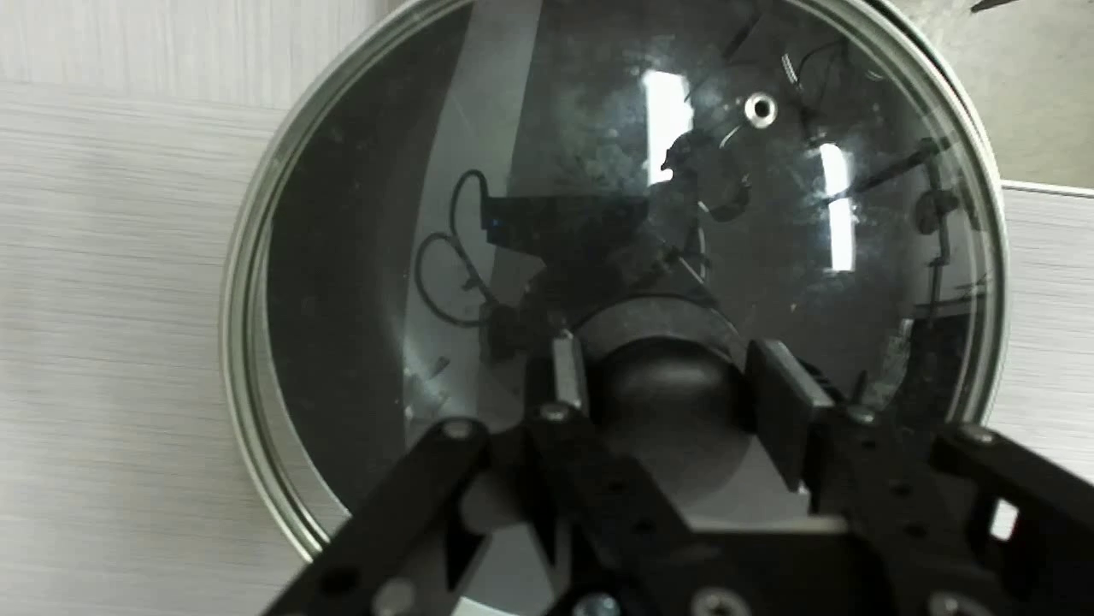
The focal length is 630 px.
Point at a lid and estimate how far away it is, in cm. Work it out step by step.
Position in the image: (549, 156)
Edges: (227, 303), (988, 153)
Apparent span = sqrt((988 - 227)^2 + (303 - 153)^2) = 776 px
True span ≈ 24.5 cm
Distance from the camera = focal length * true span / apparent span = 630 * 24.5 / 776 = 19.9 cm
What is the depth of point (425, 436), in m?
0.117
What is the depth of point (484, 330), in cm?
20.6
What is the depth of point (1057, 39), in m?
1.079
